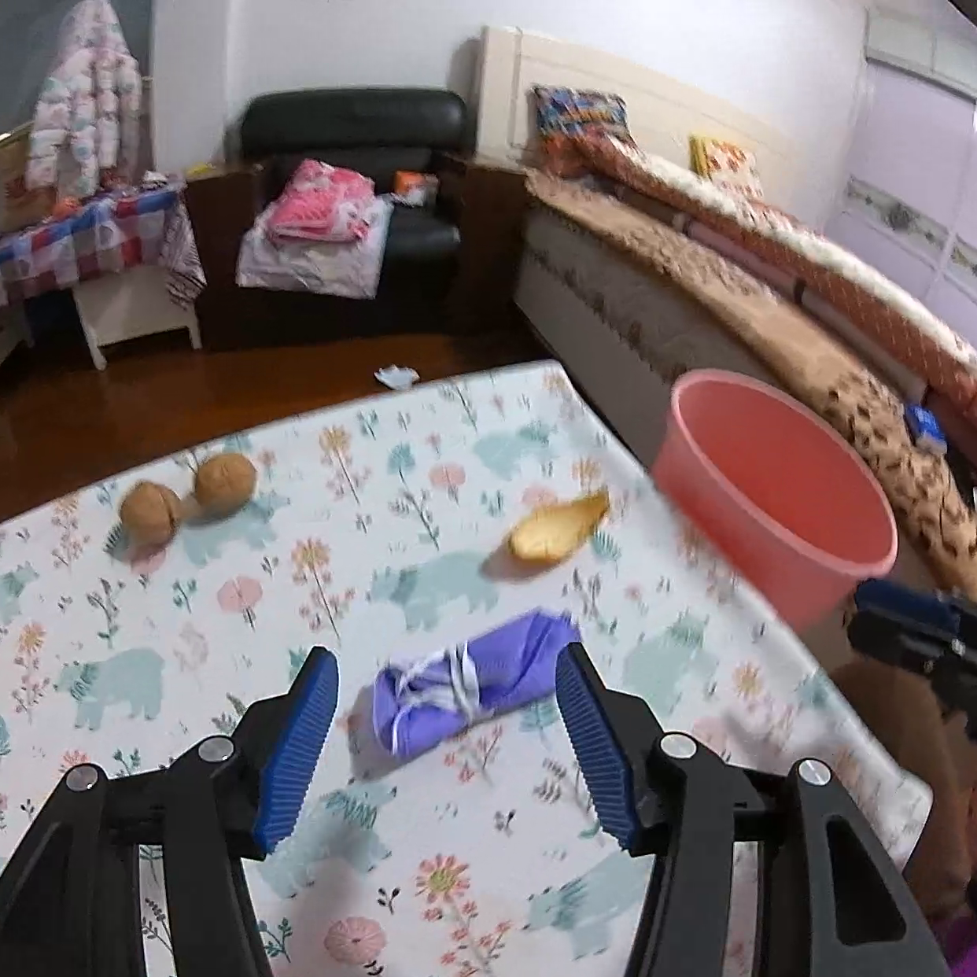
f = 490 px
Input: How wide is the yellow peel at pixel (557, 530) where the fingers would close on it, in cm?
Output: 3.1 centimeters
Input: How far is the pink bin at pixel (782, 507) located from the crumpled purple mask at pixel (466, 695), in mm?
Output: 399 millimeters
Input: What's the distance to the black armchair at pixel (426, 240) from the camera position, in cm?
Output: 112.9 centimeters
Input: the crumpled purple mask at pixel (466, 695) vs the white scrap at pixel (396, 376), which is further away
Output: the white scrap
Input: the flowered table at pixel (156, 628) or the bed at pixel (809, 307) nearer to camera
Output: the flowered table
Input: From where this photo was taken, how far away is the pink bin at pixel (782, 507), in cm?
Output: 40.2 centimeters
